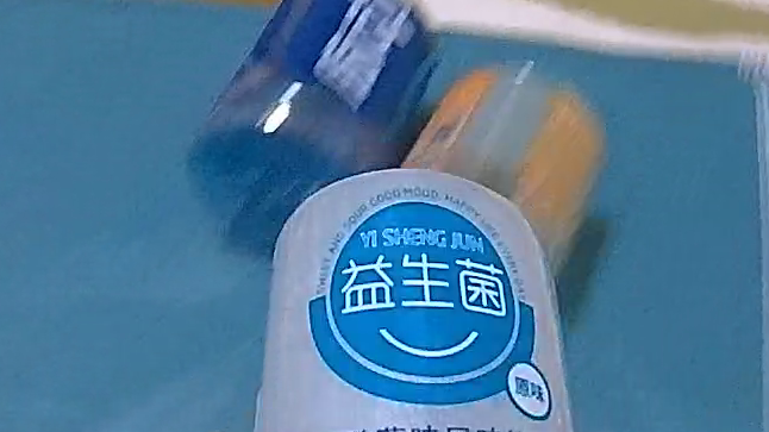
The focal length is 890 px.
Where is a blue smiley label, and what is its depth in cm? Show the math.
Location: (419, 317)
Opposite edges: (335, 260), (522, 365)
Span in the image = √((522 - 335)² + (365 - 260)²) = 214 px
Actual span ≈ 3.3 cm
Distance from the camera = focal length · actual span / span in the image = 890 · 3.3 / 214 = 13.7 cm
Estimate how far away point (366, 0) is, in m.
0.297
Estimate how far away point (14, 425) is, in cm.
27.0
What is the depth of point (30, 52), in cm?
39.2
